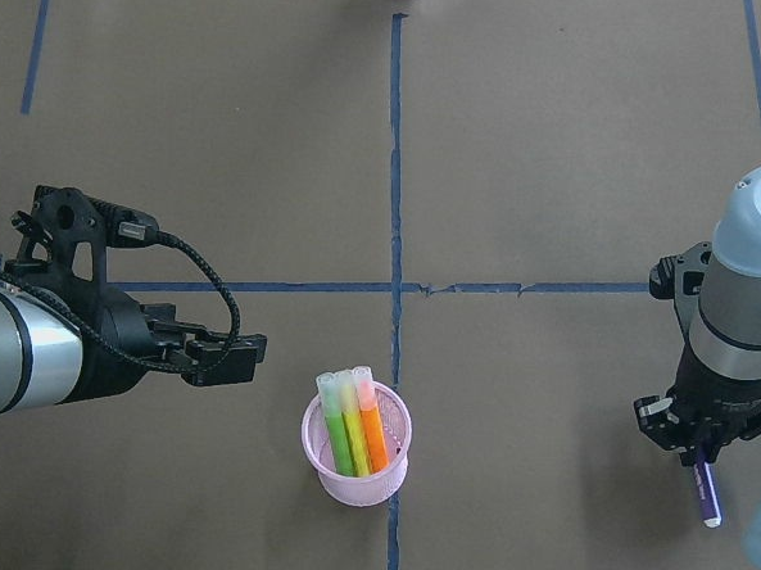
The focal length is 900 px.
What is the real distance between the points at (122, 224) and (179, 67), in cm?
52.2
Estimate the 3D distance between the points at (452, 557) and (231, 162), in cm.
47.4
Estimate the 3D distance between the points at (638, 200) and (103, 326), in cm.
59.3
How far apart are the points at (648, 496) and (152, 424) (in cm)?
46.8
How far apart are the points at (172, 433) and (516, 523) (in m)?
0.331
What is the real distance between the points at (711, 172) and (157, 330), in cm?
61.6
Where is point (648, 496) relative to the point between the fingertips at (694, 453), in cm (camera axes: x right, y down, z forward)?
-4.4, 3.9, -0.5
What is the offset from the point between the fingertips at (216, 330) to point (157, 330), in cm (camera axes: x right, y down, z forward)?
-2.1, 0.7, -9.2
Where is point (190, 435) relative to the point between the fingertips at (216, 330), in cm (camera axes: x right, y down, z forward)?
-5.2, 9.0, 12.4
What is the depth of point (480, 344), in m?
0.883
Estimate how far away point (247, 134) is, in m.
0.965
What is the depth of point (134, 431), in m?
0.843
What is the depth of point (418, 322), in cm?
88.6
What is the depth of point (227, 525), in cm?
81.3
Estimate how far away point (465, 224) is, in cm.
92.8
